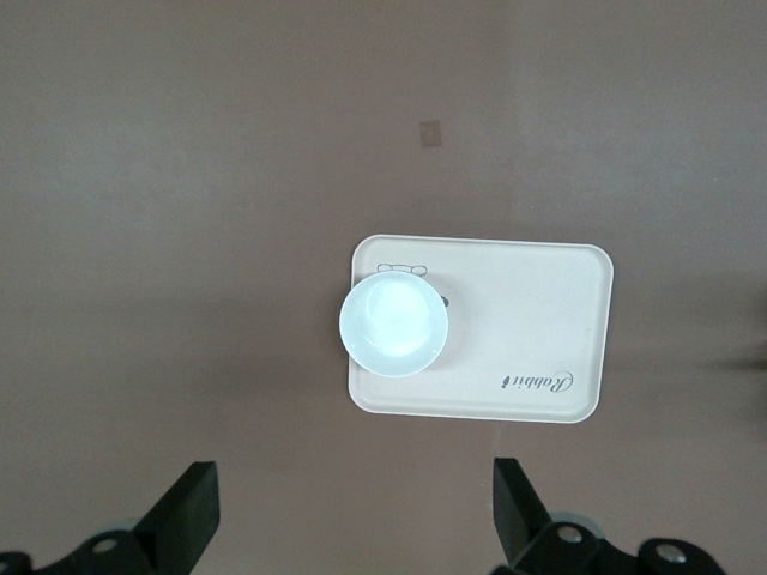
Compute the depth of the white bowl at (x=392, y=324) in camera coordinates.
Depth: 54.6 cm.
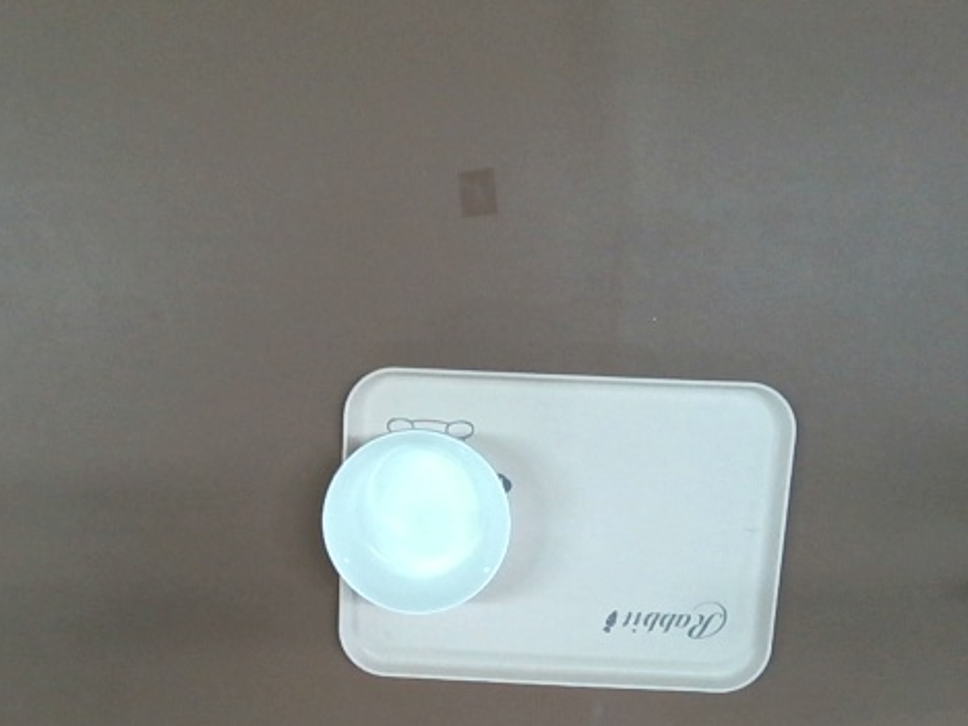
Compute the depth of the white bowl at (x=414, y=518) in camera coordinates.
Depth: 54.5 cm.
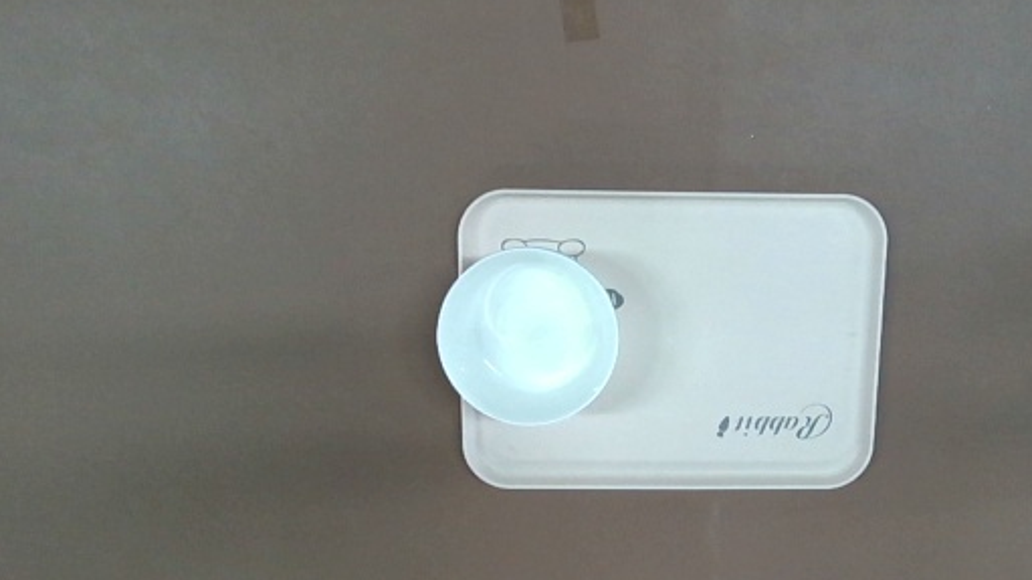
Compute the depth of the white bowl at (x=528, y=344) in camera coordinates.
Depth: 55.3 cm.
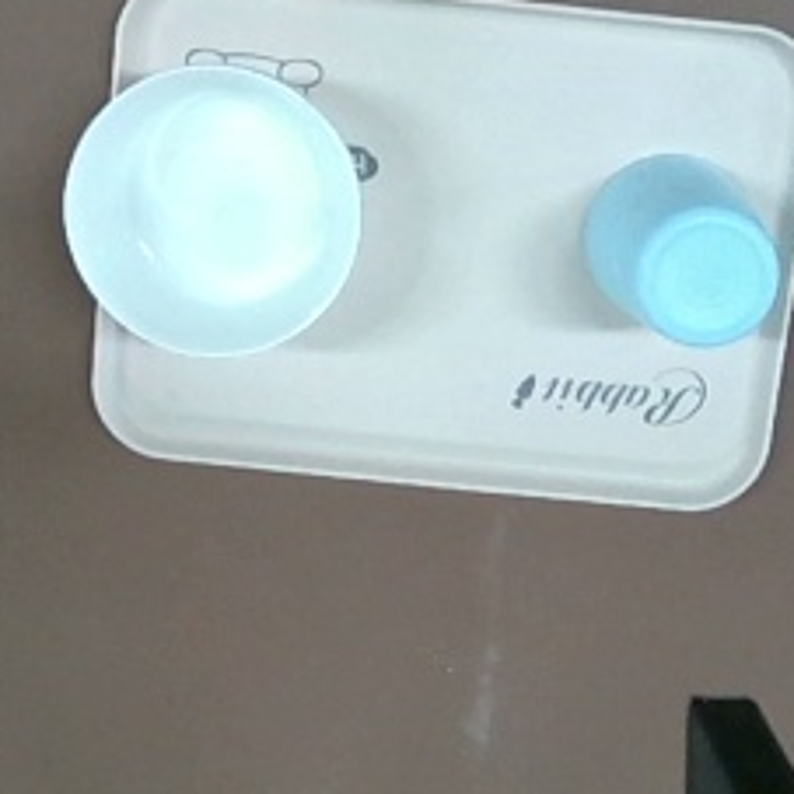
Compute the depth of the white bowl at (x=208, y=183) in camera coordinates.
Depth: 57.8 cm.
